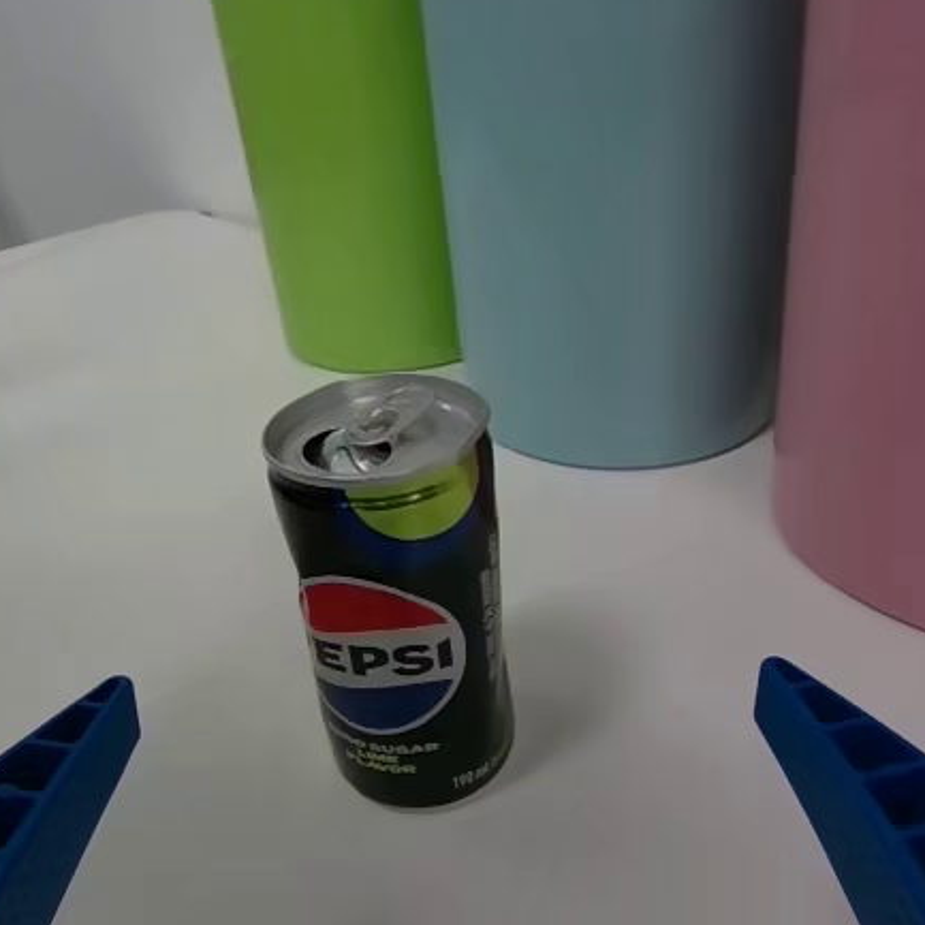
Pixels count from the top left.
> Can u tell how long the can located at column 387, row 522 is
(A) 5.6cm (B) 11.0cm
B
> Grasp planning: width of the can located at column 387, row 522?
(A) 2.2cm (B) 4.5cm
B
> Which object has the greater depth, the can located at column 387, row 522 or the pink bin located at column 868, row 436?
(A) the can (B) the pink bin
B
